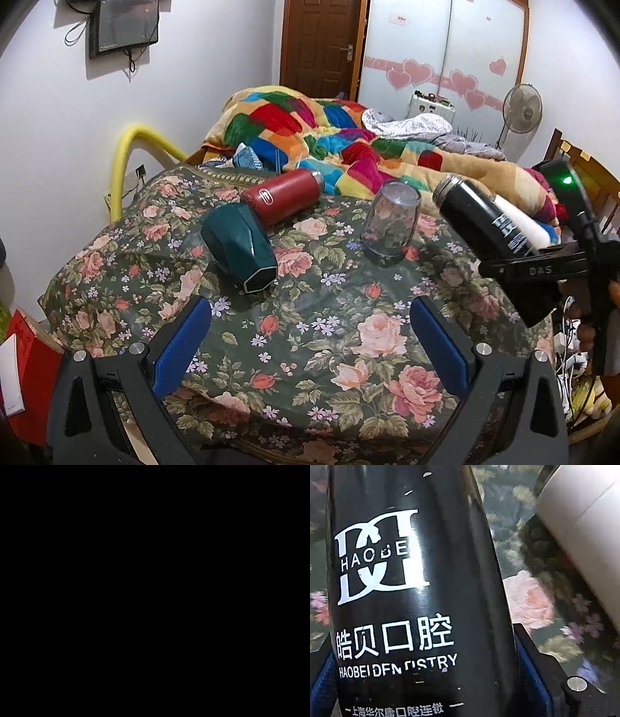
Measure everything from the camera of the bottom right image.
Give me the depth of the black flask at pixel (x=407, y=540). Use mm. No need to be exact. 74 mm
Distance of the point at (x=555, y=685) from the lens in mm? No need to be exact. 81 mm
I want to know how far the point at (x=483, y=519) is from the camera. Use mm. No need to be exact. 93 mm
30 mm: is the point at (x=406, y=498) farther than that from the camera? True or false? true
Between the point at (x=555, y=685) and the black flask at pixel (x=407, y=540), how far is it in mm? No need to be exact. 62 mm
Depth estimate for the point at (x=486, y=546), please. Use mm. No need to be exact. 88 mm
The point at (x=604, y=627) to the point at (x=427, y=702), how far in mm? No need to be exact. 153 mm
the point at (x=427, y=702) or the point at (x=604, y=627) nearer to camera the point at (x=427, y=702)
